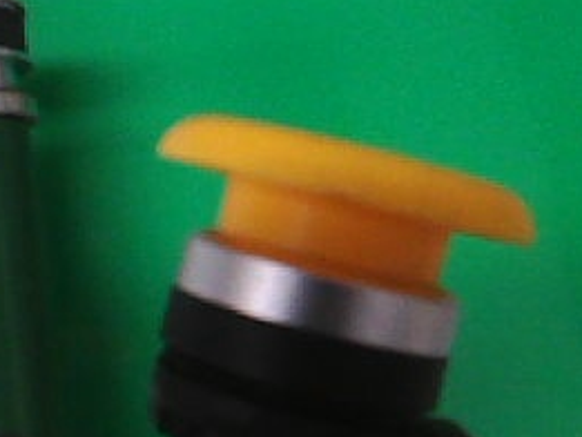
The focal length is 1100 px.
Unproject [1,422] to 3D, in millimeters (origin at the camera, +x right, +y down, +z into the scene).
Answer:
(-57, 40, 215)

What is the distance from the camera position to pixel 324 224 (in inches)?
4.12

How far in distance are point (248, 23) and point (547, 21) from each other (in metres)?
0.091

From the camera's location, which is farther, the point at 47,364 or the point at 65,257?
the point at 65,257

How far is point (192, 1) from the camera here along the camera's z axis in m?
0.308

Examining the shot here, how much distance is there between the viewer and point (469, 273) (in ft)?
1.027

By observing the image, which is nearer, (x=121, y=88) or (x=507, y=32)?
(x=121, y=88)

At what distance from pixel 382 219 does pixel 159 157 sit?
0.198 metres

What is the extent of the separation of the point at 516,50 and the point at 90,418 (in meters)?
0.163

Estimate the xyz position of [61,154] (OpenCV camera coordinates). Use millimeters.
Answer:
(-62, -17, 292)

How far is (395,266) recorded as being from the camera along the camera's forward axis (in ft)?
0.351

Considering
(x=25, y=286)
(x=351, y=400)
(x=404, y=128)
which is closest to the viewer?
(x=351, y=400)

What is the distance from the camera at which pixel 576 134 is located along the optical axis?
1.079ft

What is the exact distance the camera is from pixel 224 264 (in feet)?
0.341

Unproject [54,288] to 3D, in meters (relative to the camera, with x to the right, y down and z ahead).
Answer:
(-0.062, 0.019, 0.285)

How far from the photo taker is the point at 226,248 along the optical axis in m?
0.104

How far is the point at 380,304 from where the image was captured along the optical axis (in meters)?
0.102

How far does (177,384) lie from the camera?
103 millimetres

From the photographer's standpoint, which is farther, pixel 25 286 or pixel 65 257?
pixel 65 257

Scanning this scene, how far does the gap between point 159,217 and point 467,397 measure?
0.098 metres

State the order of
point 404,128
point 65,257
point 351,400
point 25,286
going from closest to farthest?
1. point 351,400
2. point 25,286
3. point 65,257
4. point 404,128

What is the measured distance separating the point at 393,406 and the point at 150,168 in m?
0.201
